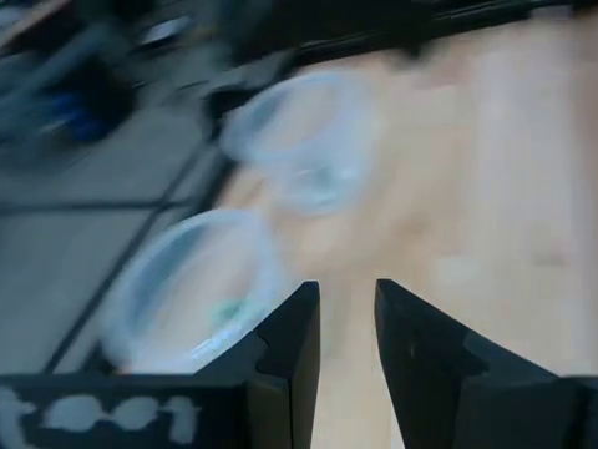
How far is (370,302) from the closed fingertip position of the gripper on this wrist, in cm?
17.0

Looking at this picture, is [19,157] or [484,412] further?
[19,157]

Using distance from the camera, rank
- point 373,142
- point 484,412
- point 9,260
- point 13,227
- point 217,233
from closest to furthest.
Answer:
point 484,412 < point 217,233 < point 373,142 < point 9,260 < point 13,227

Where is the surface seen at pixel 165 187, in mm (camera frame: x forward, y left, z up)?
(2232, 730, 201)

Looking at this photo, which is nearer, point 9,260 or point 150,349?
point 150,349

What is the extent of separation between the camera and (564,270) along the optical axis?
0.234 metres

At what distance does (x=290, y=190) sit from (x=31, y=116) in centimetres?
326.9

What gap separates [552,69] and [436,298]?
258mm

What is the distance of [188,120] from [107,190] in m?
0.680

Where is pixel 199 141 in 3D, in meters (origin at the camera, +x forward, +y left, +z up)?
(2.432, 0.589, 0.494)

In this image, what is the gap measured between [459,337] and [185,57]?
13.221 ft

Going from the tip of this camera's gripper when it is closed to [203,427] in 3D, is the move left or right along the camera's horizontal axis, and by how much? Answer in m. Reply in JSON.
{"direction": "left", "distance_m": 0.023}

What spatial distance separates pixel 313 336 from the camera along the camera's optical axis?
0.078m

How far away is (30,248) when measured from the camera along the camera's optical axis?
233.9cm

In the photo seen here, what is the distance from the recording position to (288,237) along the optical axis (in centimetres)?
34.6

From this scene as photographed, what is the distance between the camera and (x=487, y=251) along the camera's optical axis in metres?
0.263

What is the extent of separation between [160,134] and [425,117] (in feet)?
8.593

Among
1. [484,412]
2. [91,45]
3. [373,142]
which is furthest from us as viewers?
[91,45]

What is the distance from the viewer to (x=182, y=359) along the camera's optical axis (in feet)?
0.636

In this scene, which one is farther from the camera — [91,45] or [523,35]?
[91,45]

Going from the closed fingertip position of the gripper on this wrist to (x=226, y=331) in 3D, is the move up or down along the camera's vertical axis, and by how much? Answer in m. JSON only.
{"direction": "down", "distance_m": 0.031}

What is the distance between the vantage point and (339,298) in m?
0.284

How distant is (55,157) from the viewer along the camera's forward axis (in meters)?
3.170

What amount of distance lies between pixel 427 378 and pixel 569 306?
0.653 feet

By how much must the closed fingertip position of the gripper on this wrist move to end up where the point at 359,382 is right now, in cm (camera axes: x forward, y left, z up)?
(13.0, -2.2, -7.4)

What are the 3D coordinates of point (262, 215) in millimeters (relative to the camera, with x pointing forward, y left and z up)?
(380, 34, 9)

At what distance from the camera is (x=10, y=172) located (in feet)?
10.870
